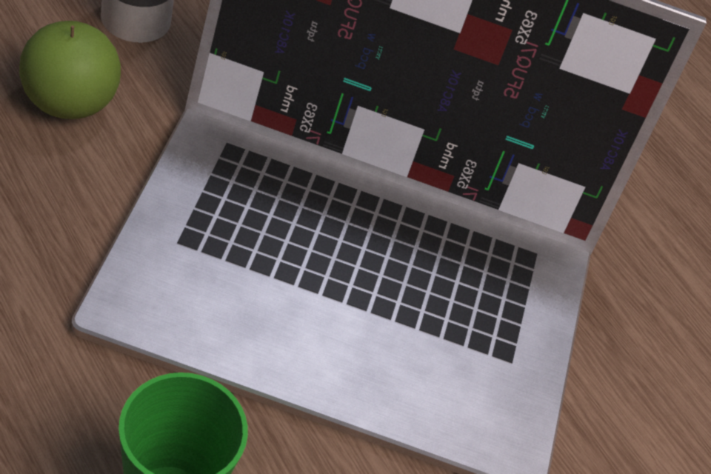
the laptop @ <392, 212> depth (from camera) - 97 cm
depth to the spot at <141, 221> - 91 cm
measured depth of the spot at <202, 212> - 93 cm
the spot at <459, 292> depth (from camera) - 93 cm
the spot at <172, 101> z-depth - 101 cm
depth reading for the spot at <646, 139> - 93 cm
